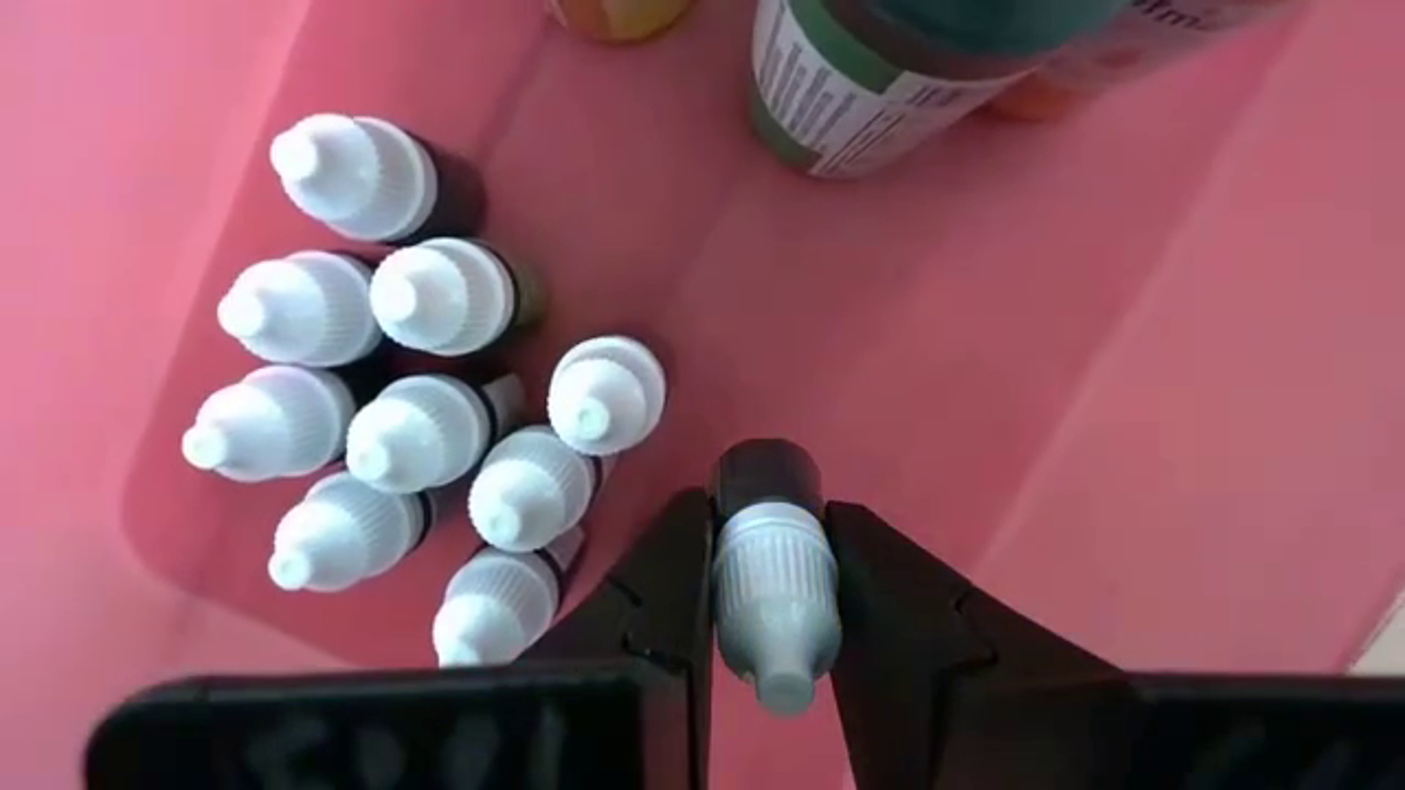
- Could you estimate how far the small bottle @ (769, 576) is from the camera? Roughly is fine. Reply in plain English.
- I'd estimate 8 cm.
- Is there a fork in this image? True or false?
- false
